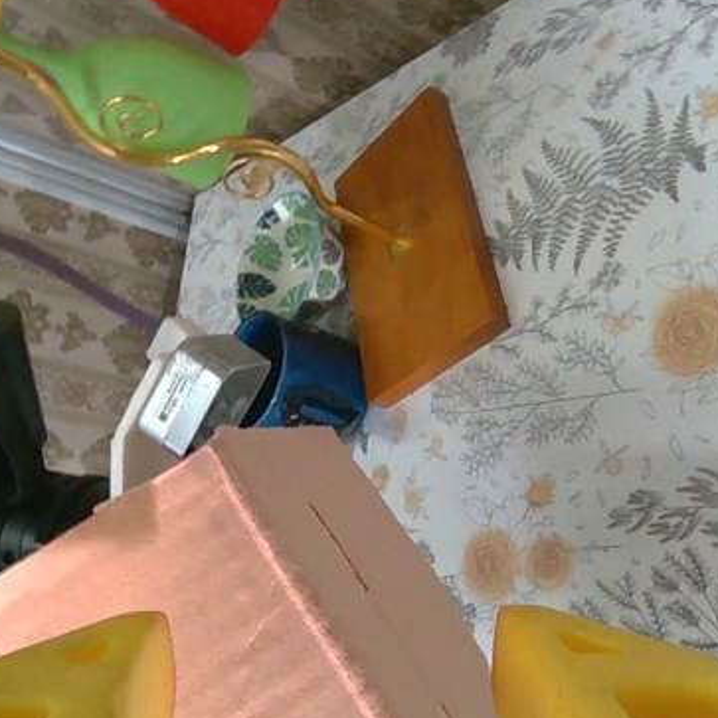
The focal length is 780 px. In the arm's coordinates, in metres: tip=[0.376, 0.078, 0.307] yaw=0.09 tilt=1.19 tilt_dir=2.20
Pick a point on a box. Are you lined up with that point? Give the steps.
Box: at (279, 608)
Going straight down, the gripper lands: right of the picture
Gap right in the picture ≈ -0.051 m
Gap up in the picture ≈ 0.014 m
Picture right, in the arm's axes = (cos(yaw), sin(yaw)) = (cos(0.09), sin(0.09)) = (0.996, 0.090)
Picture up, in the arm's axes = (-sin(yaw), cos(yaw)) = (-0.090, 0.996)
Move = gap right · picture right + gap up · picture up = -0.051 · (0.996, 0.090) + 0.014 · (-0.090, 0.996) = (-0.052, 0.009) m
New position = tip + move = (0.376, 0.078) + (-0.052, 0.009) = (0.324, 0.087) m
Length of the move = √((-0.052)² + 0.009²) = 0.053 m
Lined up (within 0.02 m)? 0.053 ≥ 0.02, so no
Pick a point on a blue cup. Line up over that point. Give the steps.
Blue cup: at (303, 380)
Going straight down, the gripper lands: right of the picture
Gap right in the picture ≈ -0.308 m
Gap up in the picture ≈ 0.215 m
Picture right, in the arm's axes = (cos(yaw), sin(yaw)) = (cos(0.09), sin(0.09)) = (0.996, 0.090)
Picture up, in the arm's axes = (-sin(yaw), cos(yaw)) = (-0.090, 0.996)
Move = gap right · picture right + gap up · picture up = -0.308 · (0.996, 0.090) + 0.215 · (-0.090, 0.996) = (-0.326, 0.186) m
New position = tip + move = (0.376, 0.078) + (-0.326, 0.186) = (0.050, 0.264) m
Length of the move = √((-0.326)² + 0.186²) = 0.375 m
Lined up already (within 0.02 m)? 0.375 ≥ 0.02, so no
